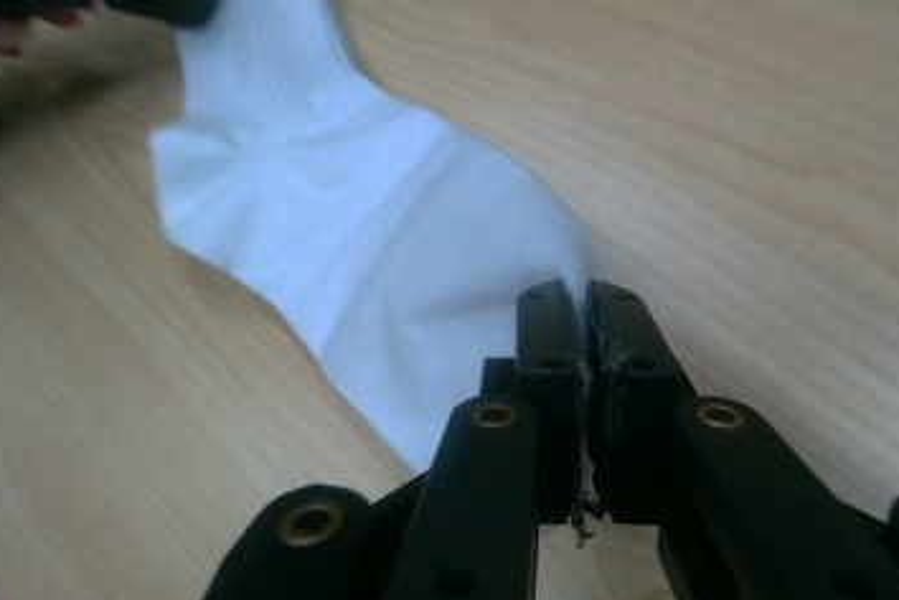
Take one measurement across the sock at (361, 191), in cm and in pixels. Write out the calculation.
Actual span ≈ 8.7 cm
Edges: (263, 296), (434, 115)
Span in pixels = √((434 - 263)² + (296 - 115)²) = 249 px
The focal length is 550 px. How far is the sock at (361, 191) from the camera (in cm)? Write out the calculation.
Depth = focal length × actual span / span in pixels = 550 × 8.7 / 249 = 19.2 cm
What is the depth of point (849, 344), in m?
0.151
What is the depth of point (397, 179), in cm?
19.2
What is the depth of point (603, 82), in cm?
20.1
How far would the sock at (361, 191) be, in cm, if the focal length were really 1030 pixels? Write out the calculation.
Depth = focal length × actual span / span in pixels = 1030 × 8.7 / 249 = 36.0 cm
